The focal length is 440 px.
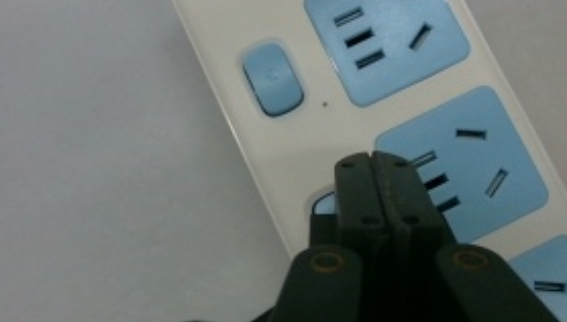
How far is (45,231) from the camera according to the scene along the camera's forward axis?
152 mm

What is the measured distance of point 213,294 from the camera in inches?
5.63

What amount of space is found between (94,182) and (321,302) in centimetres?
11.3

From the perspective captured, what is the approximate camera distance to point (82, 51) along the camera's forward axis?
0.157 m

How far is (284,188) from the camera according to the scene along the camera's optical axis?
0.114 m

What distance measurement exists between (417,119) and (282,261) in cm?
6.3

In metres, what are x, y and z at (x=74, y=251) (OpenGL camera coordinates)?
(-0.066, -0.029, -0.150)

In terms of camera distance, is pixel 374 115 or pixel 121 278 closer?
pixel 374 115

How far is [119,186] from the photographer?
151 mm

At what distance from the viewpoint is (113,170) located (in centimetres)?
15.1

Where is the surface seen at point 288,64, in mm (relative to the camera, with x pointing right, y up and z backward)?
(2, 25, -115)

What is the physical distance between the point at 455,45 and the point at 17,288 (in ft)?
0.502

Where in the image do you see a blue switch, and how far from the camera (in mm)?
[272, 76], 115 mm

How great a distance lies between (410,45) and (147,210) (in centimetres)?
9.6

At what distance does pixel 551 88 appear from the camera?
13.5 cm

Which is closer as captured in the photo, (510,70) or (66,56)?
(510,70)

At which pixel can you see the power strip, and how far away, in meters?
(239, 7), 0.120 meters

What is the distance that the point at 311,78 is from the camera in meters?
0.115

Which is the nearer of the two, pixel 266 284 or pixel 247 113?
pixel 247 113
